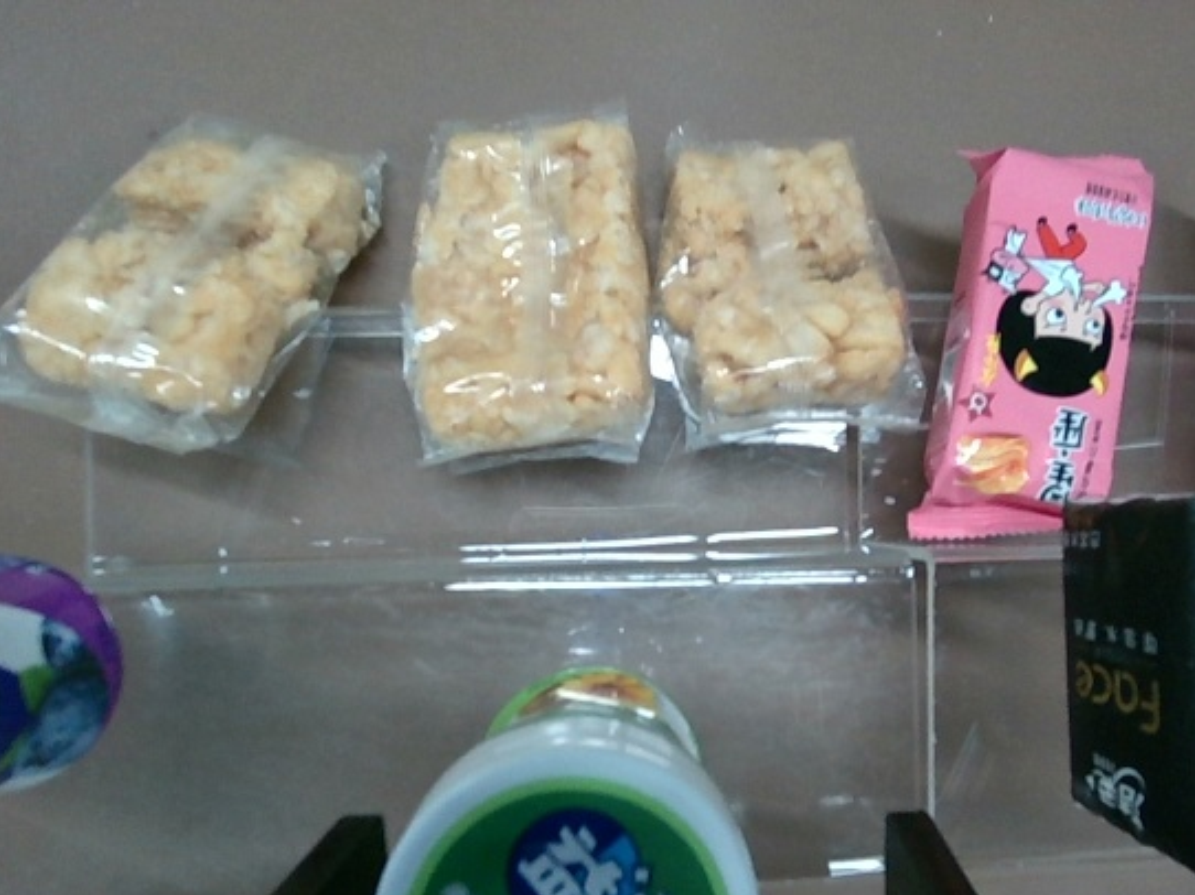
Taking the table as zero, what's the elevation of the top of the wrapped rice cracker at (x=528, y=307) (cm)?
5.8
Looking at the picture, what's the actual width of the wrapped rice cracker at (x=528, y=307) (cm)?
7.1
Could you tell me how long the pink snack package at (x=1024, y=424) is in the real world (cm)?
10.7
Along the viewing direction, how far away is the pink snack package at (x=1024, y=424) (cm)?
23.2
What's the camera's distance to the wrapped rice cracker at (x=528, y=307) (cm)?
24.5
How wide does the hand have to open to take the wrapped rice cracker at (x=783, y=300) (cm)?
7.2
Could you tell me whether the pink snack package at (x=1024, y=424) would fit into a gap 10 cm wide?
Yes
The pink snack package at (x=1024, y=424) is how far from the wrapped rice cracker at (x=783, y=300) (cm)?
7.5
